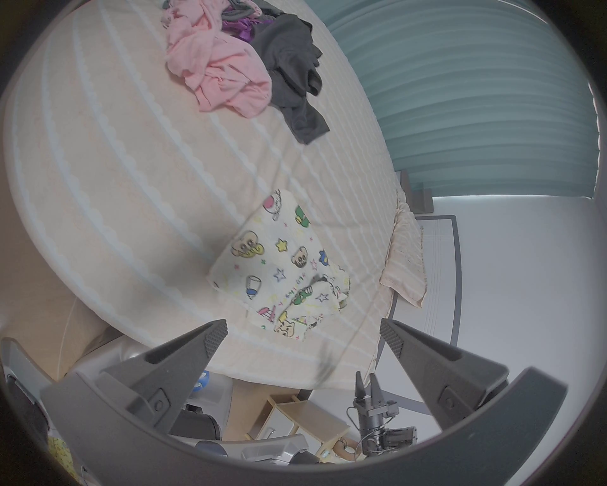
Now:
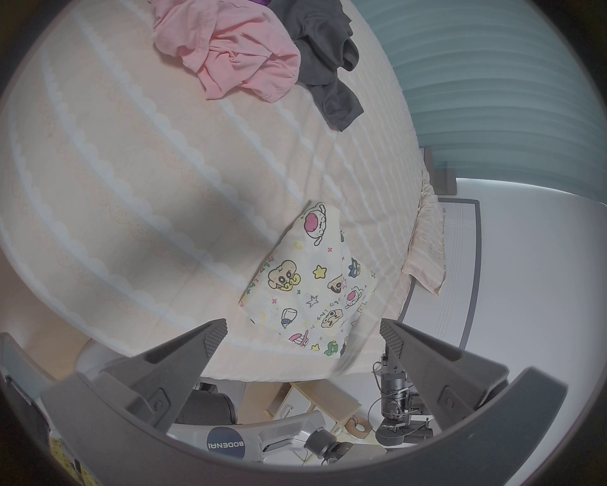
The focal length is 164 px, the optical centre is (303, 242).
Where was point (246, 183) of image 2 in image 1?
[222, 174]
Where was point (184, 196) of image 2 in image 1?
[173, 176]
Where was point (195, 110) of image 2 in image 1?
[190, 118]
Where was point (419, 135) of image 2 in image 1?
[395, 159]
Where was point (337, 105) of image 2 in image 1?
[305, 124]
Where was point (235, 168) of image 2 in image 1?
[214, 162]
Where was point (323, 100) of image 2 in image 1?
[292, 119]
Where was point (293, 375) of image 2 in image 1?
[261, 372]
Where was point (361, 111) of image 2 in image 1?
[327, 130]
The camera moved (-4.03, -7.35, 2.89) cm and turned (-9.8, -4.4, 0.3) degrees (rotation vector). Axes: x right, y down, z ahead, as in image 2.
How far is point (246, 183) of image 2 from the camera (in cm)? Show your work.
Same point in image 1: (222, 174)
Lens distortion: too large to triangulate
Depth: about 19.3 cm
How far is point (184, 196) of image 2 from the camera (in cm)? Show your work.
Same point in image 1: (173, 176)
Lens distortion: too large to triangulate
Depth: about 14.7 cm
